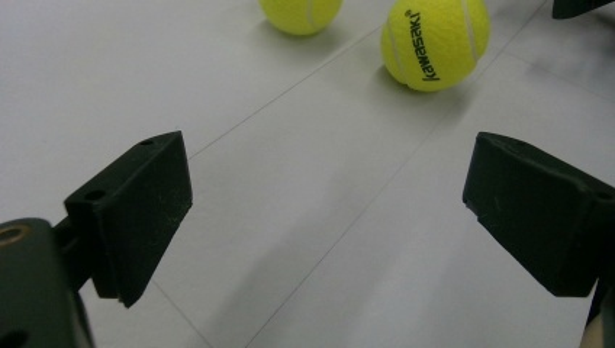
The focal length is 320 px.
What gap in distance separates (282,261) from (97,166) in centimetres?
11.5

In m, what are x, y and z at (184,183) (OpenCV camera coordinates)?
(-0.036, 0.003, 0.093)

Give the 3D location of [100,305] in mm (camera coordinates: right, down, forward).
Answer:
(-88, 55, 132)

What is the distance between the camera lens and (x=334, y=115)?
0.677 ft

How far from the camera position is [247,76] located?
0.729 ft

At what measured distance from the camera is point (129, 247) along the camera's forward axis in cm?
6.8

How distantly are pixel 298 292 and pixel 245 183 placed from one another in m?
0.064

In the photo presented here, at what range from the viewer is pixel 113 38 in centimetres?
23.5

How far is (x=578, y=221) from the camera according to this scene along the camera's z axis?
6.3 centimetres

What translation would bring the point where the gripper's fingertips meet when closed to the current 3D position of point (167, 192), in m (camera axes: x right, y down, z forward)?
(-0.042, 0.009, -0.024)

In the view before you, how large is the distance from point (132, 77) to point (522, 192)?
230 millimetres

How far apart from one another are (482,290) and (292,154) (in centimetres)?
11.9

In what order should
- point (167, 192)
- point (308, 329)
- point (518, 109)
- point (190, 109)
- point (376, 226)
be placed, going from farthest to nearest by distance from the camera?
point (518, 109), point (190, 109), point (376, 226), point (308, 329), point (167, 192)

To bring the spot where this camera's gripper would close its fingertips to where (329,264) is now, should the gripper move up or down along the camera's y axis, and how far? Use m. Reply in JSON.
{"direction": "down", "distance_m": 0.047}

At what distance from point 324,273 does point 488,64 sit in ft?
0.723

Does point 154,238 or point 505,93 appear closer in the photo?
point 154,238

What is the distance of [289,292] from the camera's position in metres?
0.140

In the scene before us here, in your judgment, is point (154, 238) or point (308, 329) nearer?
point (154, 238)

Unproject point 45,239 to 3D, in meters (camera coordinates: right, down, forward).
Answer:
(-0.048, 0.012, 0.058)

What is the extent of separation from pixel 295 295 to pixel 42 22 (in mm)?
279

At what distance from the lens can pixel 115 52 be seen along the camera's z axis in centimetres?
22.5

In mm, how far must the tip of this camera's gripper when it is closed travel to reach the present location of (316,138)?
88

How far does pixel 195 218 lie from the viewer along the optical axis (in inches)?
6.23

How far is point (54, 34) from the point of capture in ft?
0.764

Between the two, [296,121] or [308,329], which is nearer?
[308,329]

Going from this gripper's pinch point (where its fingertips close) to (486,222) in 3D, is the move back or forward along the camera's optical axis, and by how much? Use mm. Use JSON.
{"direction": "back", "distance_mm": 20}

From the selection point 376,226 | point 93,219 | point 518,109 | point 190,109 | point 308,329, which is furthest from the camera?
point 518,109
